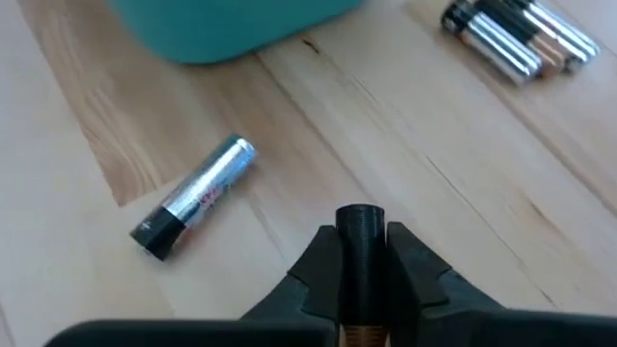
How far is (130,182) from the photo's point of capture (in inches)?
5.43

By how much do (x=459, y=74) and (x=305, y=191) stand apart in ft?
0.30

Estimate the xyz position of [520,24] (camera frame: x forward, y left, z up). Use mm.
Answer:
(167, -96, 67)

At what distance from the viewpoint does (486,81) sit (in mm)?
166

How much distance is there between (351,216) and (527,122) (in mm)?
108

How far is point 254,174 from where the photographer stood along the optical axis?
14.1 centimetres

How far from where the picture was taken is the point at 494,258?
0.428 ft

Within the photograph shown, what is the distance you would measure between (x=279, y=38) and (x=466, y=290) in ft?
0.44

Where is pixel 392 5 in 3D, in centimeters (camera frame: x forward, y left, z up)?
(18.5, -4.2, 8.4)

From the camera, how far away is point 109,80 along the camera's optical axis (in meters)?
0.16

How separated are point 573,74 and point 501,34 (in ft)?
0.13

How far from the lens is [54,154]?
14.2 centimetres

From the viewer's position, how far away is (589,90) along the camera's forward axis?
16.6 centimetres

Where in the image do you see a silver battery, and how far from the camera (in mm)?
(194,196), 126 mm

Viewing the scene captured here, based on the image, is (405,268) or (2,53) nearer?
(405,268)

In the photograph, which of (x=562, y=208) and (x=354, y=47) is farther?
(x=354, y=47)

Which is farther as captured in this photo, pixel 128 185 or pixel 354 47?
pixel 354 47

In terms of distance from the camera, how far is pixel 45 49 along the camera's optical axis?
163 mm
